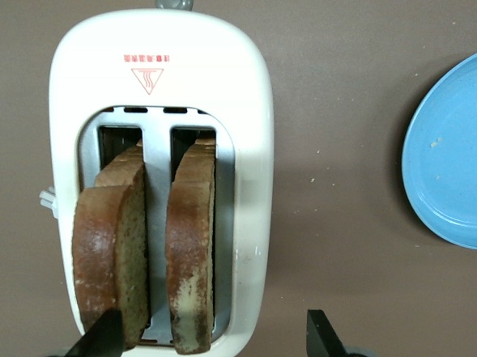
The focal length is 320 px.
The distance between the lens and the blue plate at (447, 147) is 310 mm.
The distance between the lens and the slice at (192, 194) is 140 mm.
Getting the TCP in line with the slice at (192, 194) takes 9 mm to the left and 66 mm up.
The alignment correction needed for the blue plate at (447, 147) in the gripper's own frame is 222 mm to the right and 99 mm up.
